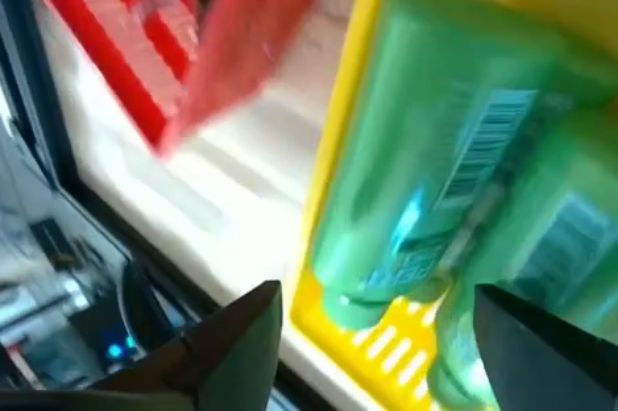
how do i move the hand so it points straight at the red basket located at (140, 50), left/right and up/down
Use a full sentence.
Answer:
The sideways and vertical offset from the gripper's axis to the red basket located at (140, 50) is 88 mm left and 64 mm up.
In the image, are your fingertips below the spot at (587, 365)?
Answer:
No.
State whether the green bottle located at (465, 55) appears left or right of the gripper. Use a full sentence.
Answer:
The lateral correction needed for the green bottle located at (465, 55) is to the right.
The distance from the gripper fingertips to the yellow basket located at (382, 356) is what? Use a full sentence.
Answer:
Right now, the yellow basket located at (382, 356) is 39 mm from the gripper tips.
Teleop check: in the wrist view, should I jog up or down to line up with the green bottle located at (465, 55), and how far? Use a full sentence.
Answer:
For the arm to point straight at the green bottle located at (465, 55), its up/down shift in the gripper's own frame is 59 mm up.
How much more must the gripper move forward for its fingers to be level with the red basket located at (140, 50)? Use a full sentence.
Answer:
Along the gripper's pointing direction, the red basket located at (140, 50) lies ahead of the fingertips by 73 mm.
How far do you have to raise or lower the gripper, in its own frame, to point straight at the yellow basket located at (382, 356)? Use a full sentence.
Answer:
The gripper's vertical error to the yellow basket located at (382, 356), expressed in its own frame, is 32 mm down.
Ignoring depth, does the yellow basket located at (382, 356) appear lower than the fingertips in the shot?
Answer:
Yes.
